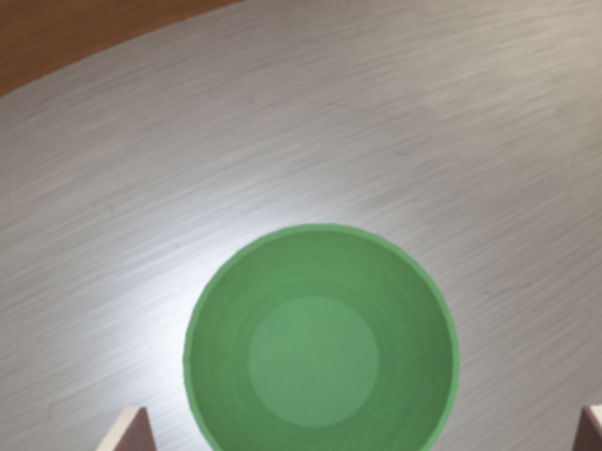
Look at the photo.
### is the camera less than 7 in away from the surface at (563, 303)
No.

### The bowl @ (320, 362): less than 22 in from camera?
Yes.

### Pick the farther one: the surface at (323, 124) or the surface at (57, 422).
The surface at (323, 124), it's more distant.

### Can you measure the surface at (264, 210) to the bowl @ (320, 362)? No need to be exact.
~3 in

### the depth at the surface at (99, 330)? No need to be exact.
9 in.

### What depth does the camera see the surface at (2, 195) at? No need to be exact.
Estimated at 9 in.

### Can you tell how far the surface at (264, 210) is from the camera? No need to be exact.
Somewhere near 10 in.

